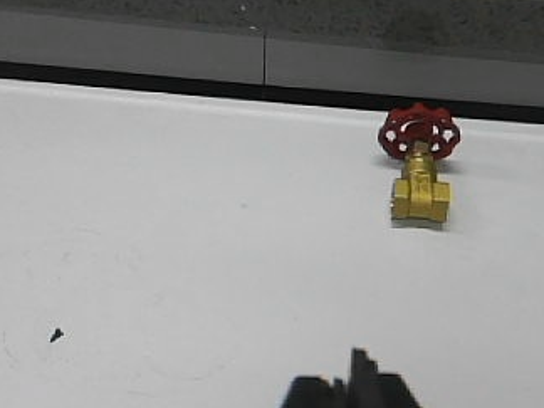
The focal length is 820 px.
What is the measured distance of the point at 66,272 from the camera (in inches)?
18.16

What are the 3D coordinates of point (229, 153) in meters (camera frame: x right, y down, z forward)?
(-0.028, -0.033, 0.550)

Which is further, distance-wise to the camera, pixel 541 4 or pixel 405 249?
pixel 541 4

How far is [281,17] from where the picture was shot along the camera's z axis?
554 millimetres

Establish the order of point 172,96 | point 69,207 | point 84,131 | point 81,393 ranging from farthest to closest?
point 172,96 → point 84,131 → point 69,207 → point 81,393

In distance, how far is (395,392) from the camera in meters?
0.114

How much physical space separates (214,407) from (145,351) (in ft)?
0.163

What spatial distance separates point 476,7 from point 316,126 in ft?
0.435

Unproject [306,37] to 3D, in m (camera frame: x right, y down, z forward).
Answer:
(0.024, -0.113, 0.564)

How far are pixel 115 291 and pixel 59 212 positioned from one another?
76 millimetres

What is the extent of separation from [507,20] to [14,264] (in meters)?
0.339

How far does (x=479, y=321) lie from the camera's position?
439mm

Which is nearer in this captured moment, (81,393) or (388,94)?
(81,393)

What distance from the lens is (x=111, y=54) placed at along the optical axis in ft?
1.947

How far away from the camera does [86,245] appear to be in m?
0.478

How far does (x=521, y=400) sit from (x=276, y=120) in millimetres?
268

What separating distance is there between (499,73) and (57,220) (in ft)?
1.010

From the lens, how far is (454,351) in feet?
1.385

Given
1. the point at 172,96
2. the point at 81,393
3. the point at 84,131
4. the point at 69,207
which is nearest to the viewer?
the point at 81,393

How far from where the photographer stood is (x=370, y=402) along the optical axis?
11.1cm

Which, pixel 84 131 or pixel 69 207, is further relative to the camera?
pixel 84 131

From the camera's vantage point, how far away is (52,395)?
1.306 feet

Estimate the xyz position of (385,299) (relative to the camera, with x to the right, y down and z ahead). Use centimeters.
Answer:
(6.3, 5.3, 45.0)
